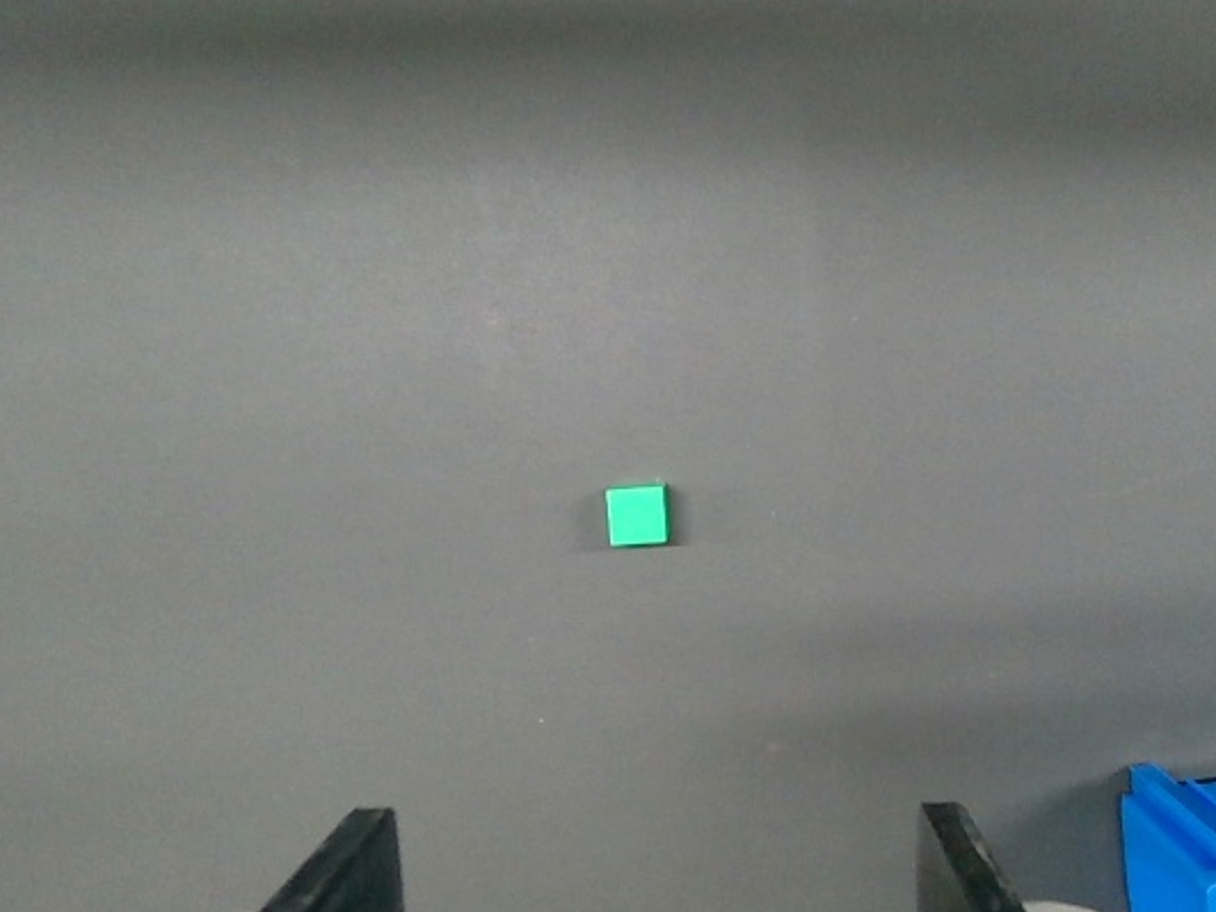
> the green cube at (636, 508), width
Approximately 3.9 cm.
